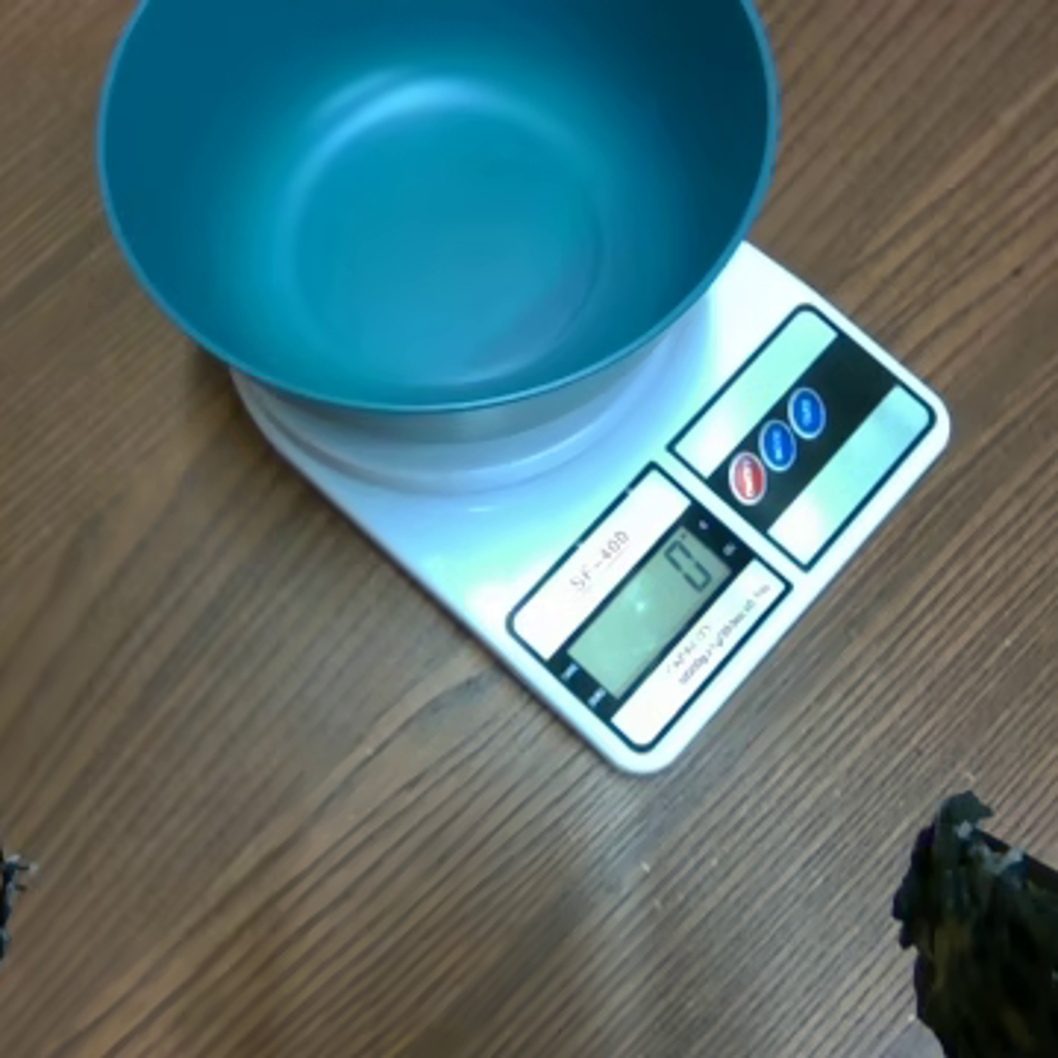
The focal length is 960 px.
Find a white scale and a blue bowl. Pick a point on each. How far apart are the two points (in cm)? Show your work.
White scale: pixel (630, 539), depth ≈ 28.1 cm
Blue bowl: pixel (436, 186), depth ≈ 29.8 cm
Offset in the image plane ≈ 12.4 cm
Depth offset = 29.8 − 28.1 = 1.7 cm
Straight-line distance = √(offset in the image plane² + depth offset²) = √(12.4² + 1.7²) = 12.5 cm
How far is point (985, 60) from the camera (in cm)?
34.7
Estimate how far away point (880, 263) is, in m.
0.325
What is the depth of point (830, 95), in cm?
34.6
